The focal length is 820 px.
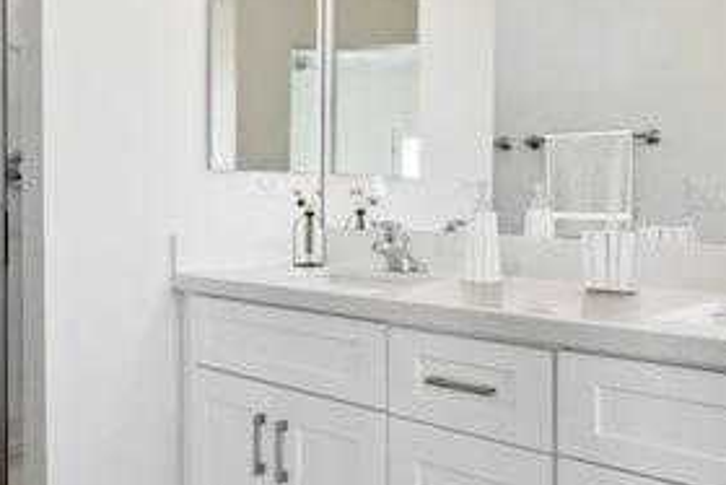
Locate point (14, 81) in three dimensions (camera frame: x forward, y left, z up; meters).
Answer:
(2.38, 1.04, 0.48)

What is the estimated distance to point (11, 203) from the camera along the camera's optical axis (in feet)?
7.89

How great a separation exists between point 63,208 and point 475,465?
1106 millimetres

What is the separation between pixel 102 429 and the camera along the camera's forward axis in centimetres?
201

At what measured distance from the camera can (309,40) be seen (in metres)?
2.58

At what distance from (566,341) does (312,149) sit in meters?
1.38

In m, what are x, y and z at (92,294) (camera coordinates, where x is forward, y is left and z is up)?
(1.97, 0.66, -0.12)

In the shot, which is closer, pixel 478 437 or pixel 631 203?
pixel 478 437

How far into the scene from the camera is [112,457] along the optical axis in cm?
203

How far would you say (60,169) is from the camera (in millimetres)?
1901

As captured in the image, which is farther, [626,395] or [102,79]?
[102,79]

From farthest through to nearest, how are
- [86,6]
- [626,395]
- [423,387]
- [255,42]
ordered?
[255,42] > [86,6] > [423,387] > [626,395]

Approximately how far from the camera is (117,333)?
2.03 metres

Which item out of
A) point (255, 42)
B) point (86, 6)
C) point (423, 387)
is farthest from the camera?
point (255, 42)

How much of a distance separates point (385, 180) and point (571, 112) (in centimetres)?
65

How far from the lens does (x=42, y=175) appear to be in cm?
187

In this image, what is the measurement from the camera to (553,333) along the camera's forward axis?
1.40 meters

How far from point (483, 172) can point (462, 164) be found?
3.2 inches

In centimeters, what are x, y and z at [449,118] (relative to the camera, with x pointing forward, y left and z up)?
(236, -25, 36)

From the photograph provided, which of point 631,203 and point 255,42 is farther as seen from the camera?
point 255,42

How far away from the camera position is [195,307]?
212cm

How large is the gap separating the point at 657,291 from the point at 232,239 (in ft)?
3.71

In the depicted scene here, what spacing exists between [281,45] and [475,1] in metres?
0.61
